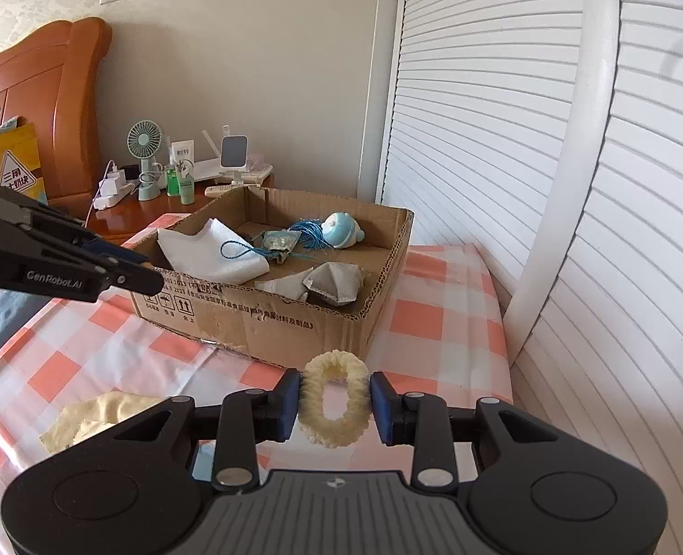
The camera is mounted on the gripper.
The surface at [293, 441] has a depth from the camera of twenty-three centimetres.
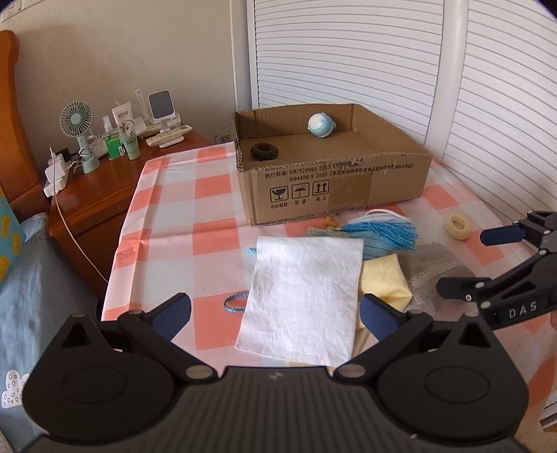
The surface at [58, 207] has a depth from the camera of forty-three centimetres.
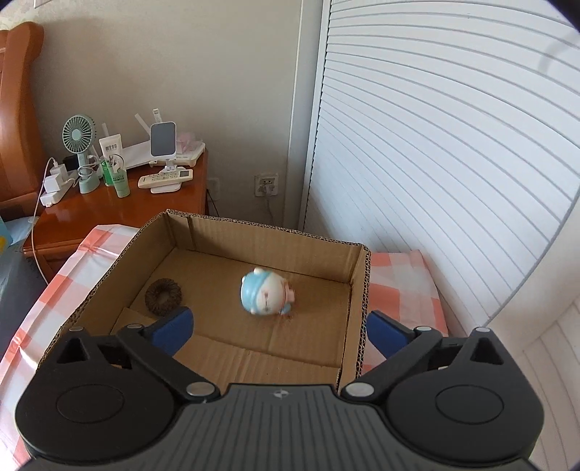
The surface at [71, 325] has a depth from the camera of nineteen centimetres.
